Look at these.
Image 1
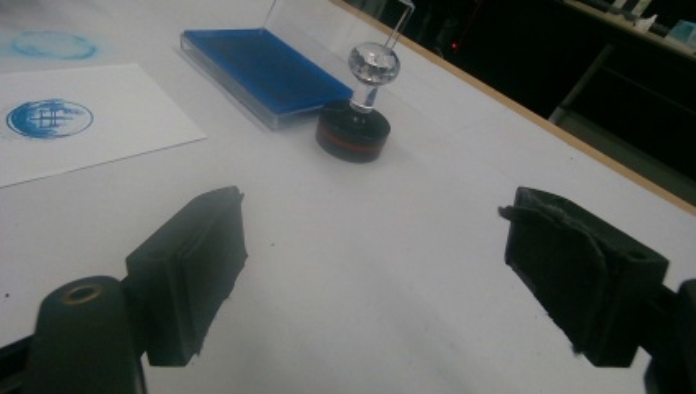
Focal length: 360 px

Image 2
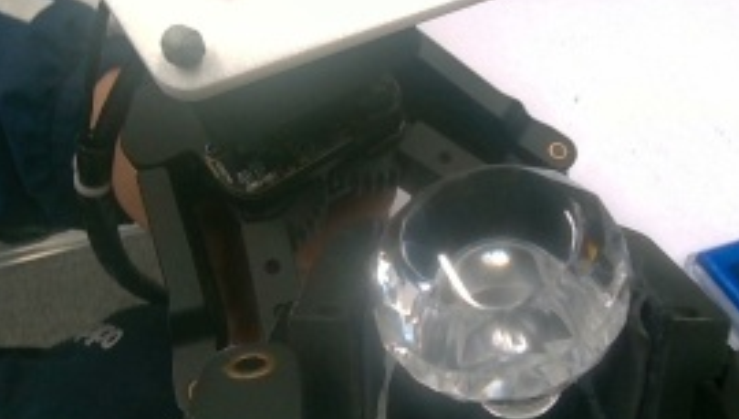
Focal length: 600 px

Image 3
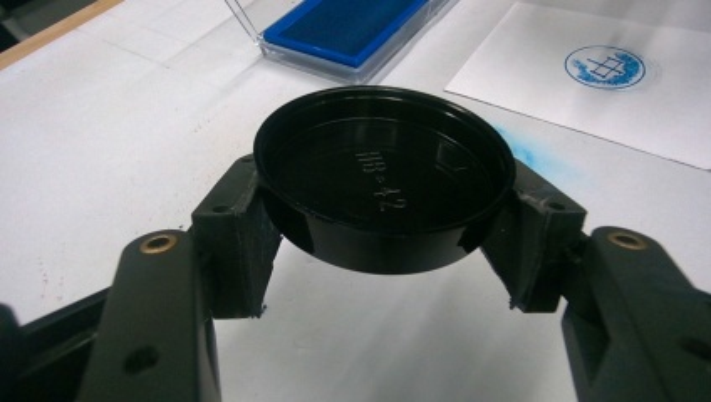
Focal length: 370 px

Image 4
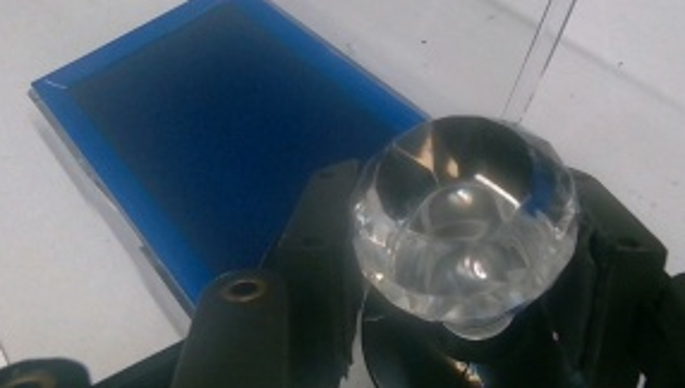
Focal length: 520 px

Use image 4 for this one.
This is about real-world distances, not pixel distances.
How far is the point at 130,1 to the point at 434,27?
14 cm
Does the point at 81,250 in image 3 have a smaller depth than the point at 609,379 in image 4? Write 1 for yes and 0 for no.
0
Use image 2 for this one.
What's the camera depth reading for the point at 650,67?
33 cm
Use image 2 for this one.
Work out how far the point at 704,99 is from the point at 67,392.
34 cm
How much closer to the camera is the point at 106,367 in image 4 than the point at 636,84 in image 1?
120 cm
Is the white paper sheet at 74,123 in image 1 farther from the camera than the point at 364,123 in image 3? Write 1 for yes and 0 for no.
1
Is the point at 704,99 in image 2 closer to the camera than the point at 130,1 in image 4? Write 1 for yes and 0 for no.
0
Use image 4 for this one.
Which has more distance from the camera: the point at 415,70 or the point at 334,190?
The point at 415,70
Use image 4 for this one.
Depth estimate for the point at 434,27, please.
20 cm
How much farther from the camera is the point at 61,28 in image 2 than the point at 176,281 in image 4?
8 cm
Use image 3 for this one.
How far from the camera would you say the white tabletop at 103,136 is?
24 cm
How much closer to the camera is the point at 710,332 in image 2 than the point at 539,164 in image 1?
27 cm
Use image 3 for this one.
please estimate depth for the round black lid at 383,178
8 cm
